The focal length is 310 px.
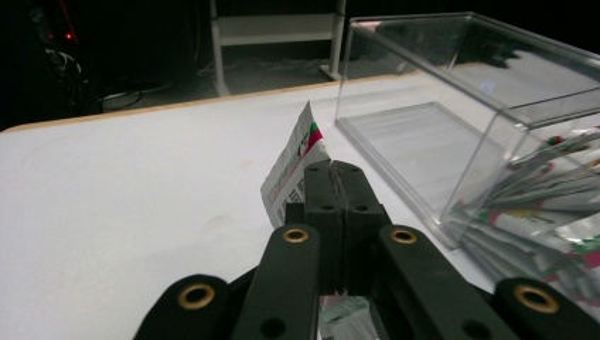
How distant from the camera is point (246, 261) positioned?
27.7 cm

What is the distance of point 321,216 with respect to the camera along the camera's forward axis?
80mm
